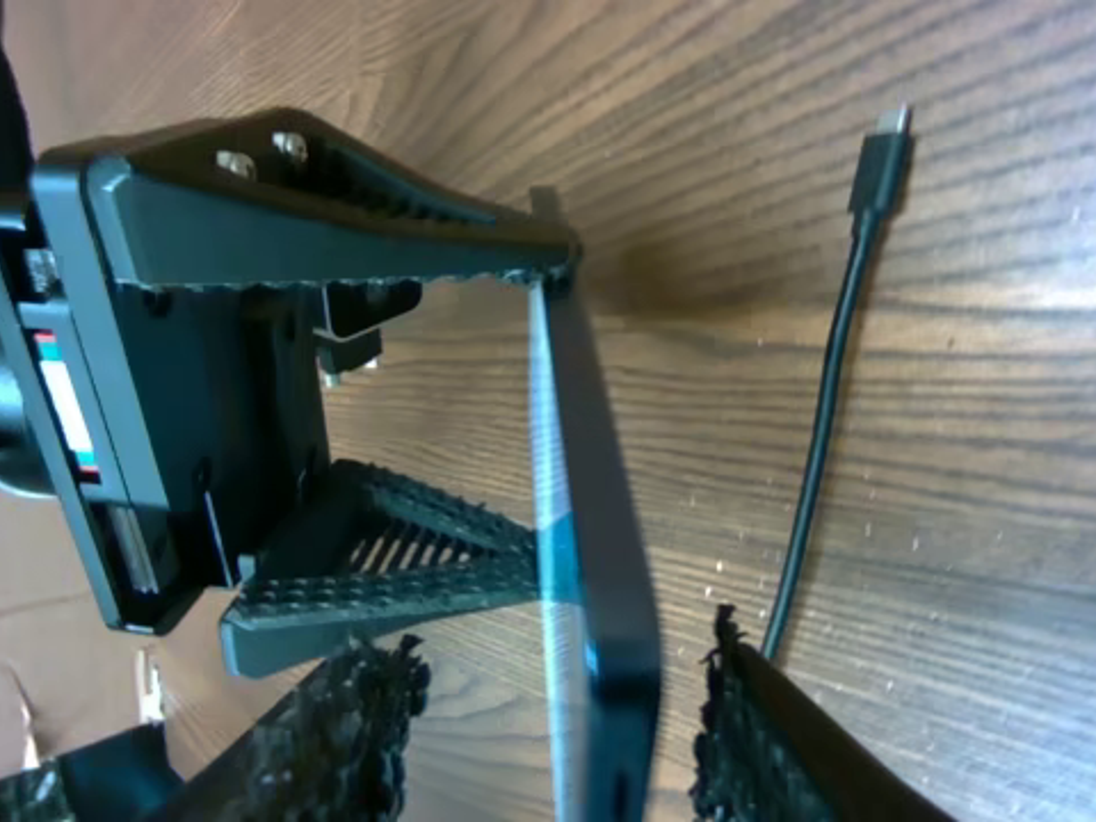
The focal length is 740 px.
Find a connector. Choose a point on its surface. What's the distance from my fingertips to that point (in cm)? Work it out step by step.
Where the fingertips would meet: at (560, 679), depth ≈ 9.5 cm
Connector: at (884, 156), depth ≈ 18.3 cm
Ahead = object depth − fingertip depth = 18.3 − 9.5 = 8.8 cm
Right of the fingertips ≈ 8.0 cm
Down from the fingertips ≈ -9.7 cm
Distance = √(ahead² + right² + down²) = √(8.8² + 8.0² + (-9.7)²) = 15.3 cm
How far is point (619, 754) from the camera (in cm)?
7.5
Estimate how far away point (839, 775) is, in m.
0.060
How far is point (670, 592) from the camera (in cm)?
26.0
